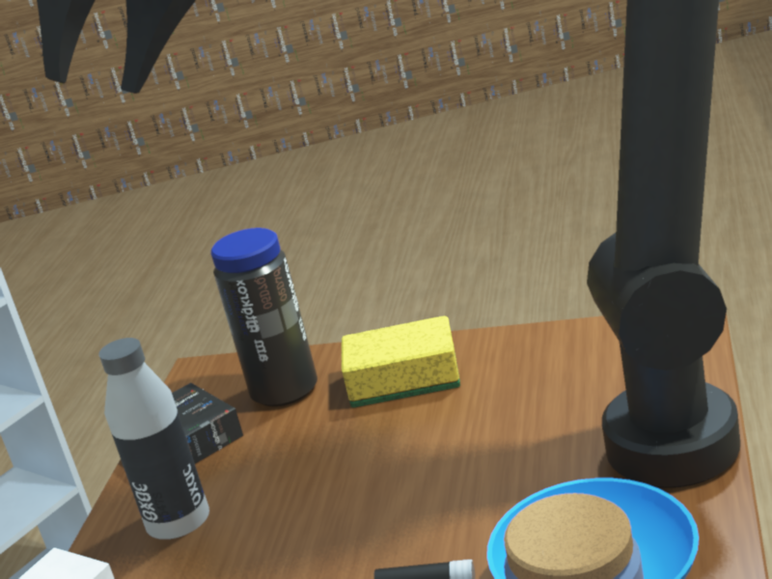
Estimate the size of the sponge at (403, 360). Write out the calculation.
Physical size: about 9.3 cm
Edges: (343, 373), (454, 351)
Size in the image = sqrt((454 - 343)^2 + (373 - 351)^2) = 113 px
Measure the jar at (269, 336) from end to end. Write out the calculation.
Physical size: about 15.3 cm
Edges: (239, 230), (289, 404)
Size in the image = sqrt((289 - 239)^2 + (404 - 230)^2) = 181 px
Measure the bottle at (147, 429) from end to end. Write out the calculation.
Physical size: about 15.7 cm
Edges: (116, 341), (184, 535)
Size in the image = sqrt((184 - 116)^2 + (535 - 341)^2) = 206 px
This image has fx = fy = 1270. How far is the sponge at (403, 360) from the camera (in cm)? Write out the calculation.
Distance = focal length * physical size / size in the image = 1270 * 9.3 / 113 = 104.5 cm
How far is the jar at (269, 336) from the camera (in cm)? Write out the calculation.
Distance = focal length * physical size / size in the image = 1270 * 15.3 / 181 = 107.4 cm
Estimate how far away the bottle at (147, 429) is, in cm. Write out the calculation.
Distance = focal length * physical size / size in the image = 1270 * 15.7 / 206 = 96.8 cm
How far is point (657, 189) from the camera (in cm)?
80.4
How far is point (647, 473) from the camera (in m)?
0.882
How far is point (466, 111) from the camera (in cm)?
387.3
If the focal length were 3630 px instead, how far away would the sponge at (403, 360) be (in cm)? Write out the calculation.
Distance = focal length * physical size / size in the image = 3630 * 9.3 / 113 = 298.8 cm
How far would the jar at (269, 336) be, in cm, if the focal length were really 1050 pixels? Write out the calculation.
Distance = focal length * physical size / size in the image = 1050 * 15.3 / 181 = 88.8 cm
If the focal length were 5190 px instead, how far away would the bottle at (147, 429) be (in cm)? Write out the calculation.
Distance = focal length * physical size / size in the image = 5190 * 15.7 / 206 = 395.5 cm
